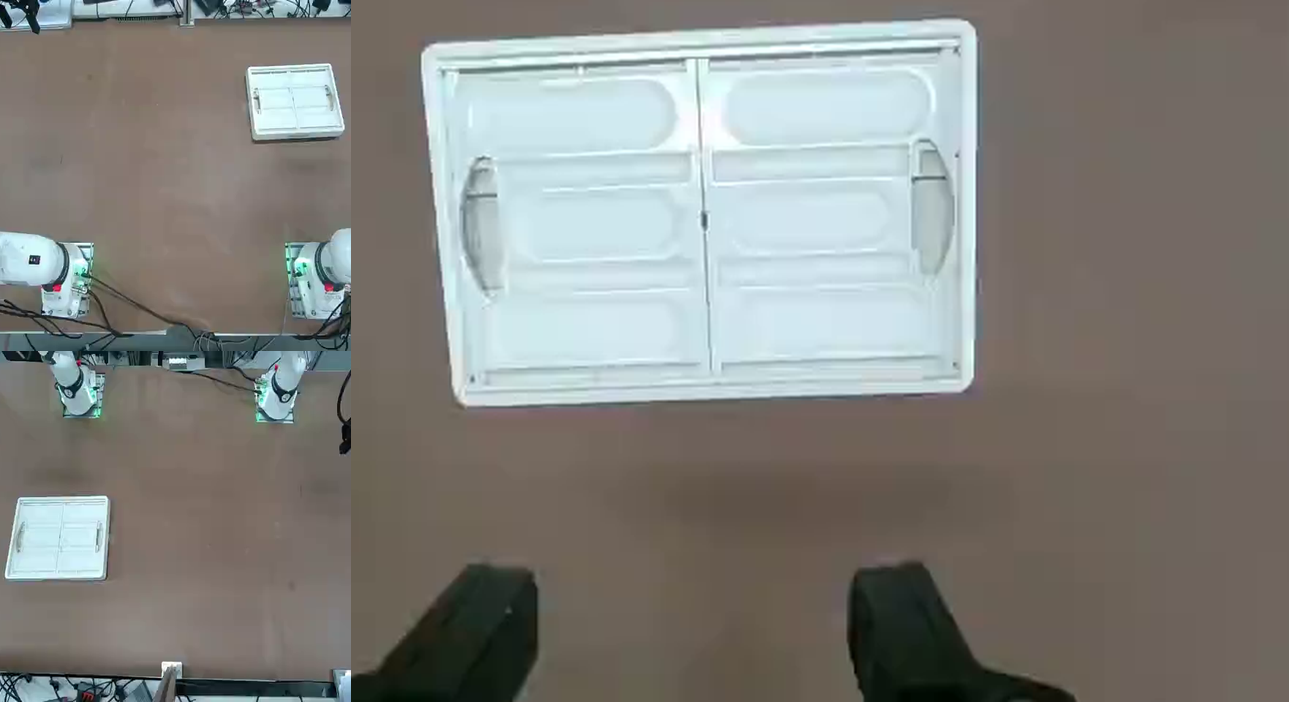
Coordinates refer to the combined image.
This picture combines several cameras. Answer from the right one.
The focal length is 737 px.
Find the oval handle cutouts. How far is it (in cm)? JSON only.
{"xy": [483, 222], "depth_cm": 58.9}
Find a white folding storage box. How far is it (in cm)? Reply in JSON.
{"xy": [699, 211], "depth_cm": 57.6}
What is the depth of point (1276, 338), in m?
0.601
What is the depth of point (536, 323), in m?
0.594
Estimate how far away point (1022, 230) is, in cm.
59.0
